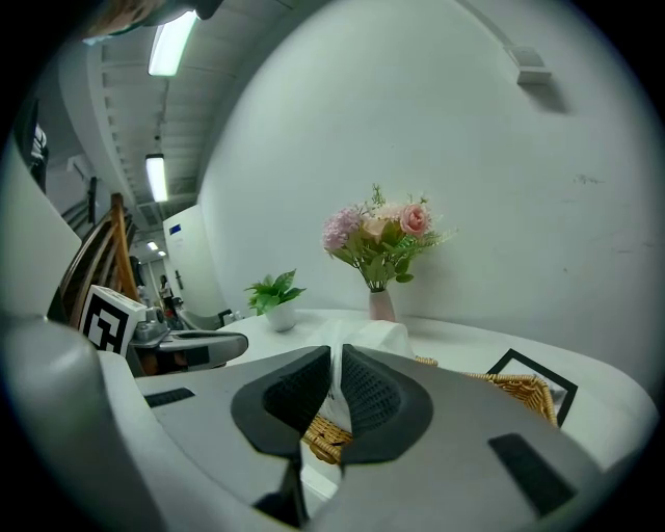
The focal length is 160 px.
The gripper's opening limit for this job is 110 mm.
whats closer to the camera the surface at (262, 302) or the surface at (259, 321)
the surface at (262, 302)
how far is the surface at (259, 321) from the surface at (403, 276) in real life
56.8 cm
Measure the surface at (280, 255) to the point at pixel (367, 340), straight line.
69.5 cm
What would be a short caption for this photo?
Gripper near a flower-topped table
the depth at the point at pixel (367, 340)?
11.8 cm
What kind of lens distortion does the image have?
Fisheye, with dark corners
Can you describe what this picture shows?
A wide-angle view past a grey and black gripper shows a white table with a vase of flowers, a potted plant and wicker items against a white wall.
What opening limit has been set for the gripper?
The gripper's opening limit is 110 mm.
